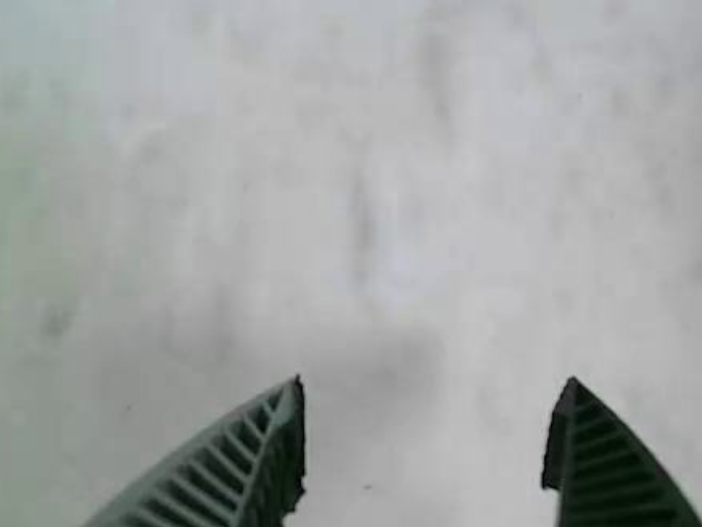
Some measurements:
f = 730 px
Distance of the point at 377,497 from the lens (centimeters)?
Around 15.6 cm.
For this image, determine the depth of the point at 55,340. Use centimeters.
Around 17.3 cm.
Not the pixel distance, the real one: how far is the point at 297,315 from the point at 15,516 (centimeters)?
Around 7.9 cm.
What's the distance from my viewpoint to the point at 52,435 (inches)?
Around 6.6 in.
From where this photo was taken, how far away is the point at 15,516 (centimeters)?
Around 16.6 cm.
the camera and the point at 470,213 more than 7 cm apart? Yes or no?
Yes.
